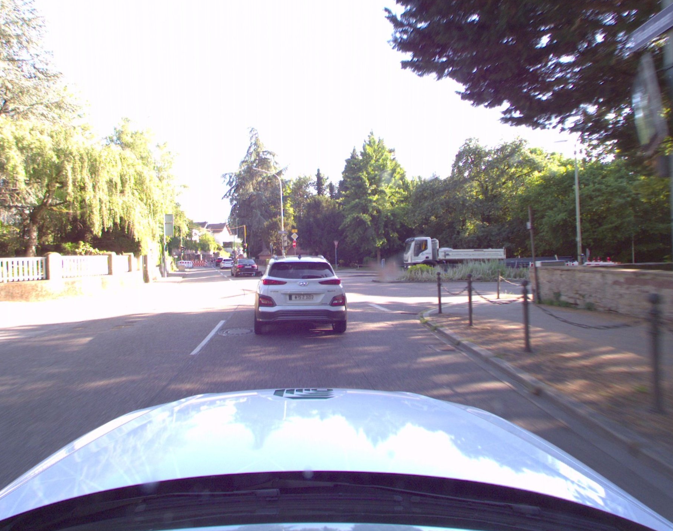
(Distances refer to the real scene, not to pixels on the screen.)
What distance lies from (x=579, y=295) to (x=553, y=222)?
829 inches

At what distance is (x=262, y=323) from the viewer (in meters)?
6.57

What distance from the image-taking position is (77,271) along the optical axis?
44.2 feet

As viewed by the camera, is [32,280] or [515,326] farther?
[32,280]

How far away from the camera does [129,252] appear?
19.1 metres

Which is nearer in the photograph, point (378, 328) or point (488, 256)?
point (378, 328)

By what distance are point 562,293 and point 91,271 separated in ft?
54.3

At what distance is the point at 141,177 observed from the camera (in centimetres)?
1543

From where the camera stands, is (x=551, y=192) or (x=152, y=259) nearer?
(x=152, y=259)

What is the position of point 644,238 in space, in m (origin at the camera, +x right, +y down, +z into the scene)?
(25.43, -2.27, 33.26)

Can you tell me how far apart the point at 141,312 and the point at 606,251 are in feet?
111

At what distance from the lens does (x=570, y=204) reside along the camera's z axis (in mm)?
28234

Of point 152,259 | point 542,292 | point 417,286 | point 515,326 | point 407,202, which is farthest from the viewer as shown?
point 407,202

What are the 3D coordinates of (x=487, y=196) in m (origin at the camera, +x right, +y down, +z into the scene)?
(14.42, -6.69, 36.95)

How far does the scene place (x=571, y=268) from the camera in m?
9.88

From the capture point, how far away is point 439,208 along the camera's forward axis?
35.2 m

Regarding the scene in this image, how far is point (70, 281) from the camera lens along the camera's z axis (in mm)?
12962

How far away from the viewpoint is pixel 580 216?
2829cm

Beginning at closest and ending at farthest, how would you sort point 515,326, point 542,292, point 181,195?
point 515,326 < point 542,292 < point 181,195

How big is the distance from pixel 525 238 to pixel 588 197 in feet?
23.0

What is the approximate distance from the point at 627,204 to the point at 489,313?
23.9m

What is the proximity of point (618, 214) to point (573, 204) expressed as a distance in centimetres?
274

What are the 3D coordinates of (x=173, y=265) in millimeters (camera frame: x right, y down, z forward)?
(-22202, 5, 46788)
